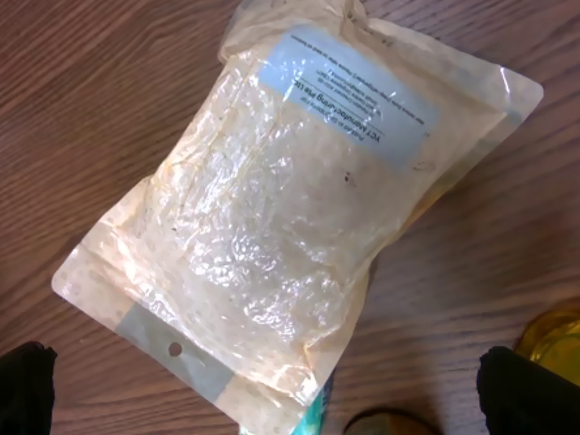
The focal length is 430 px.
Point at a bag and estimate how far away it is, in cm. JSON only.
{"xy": [294, 201], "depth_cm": 19.8}
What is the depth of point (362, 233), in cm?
20.0
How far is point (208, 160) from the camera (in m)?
0.193
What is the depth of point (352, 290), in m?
0.208
